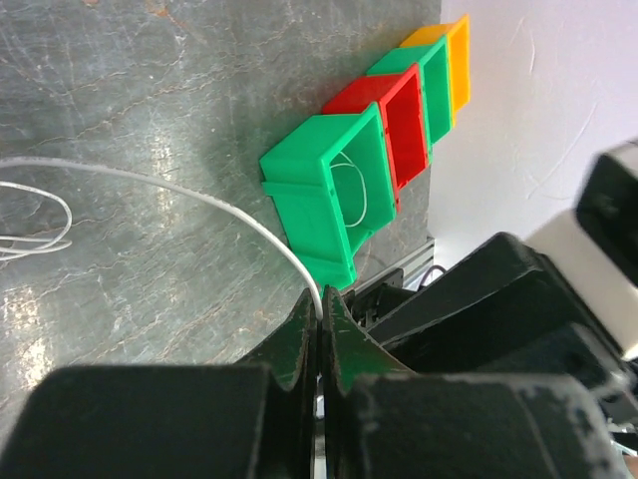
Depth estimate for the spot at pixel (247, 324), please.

38.7 centimetres

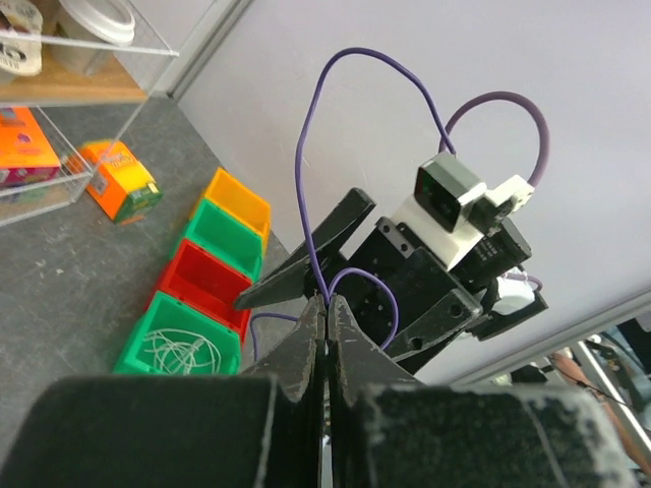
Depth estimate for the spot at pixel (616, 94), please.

70.9 centimetres

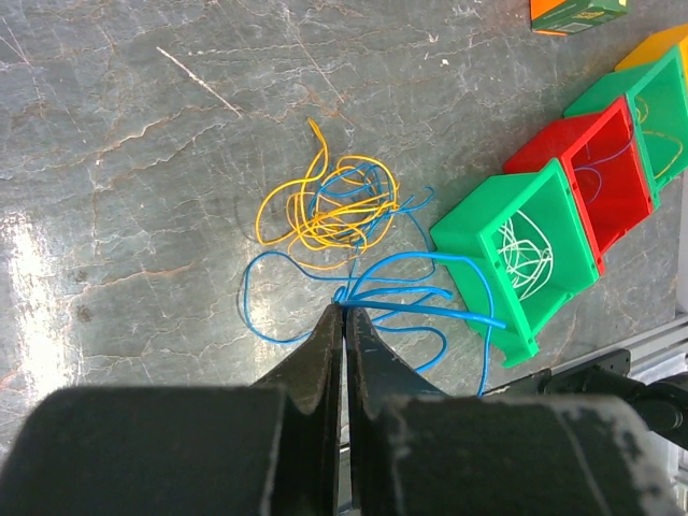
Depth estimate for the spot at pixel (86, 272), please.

27.3 centimetres

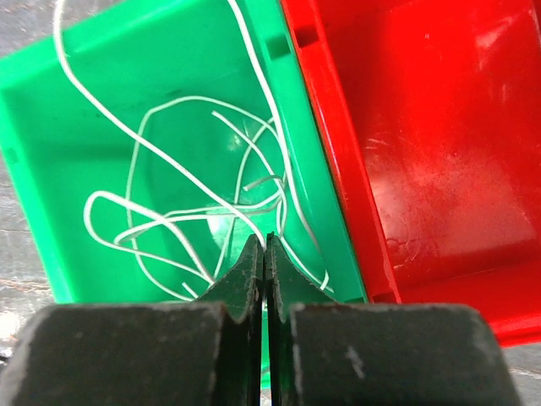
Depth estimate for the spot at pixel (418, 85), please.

16.5 centimetres

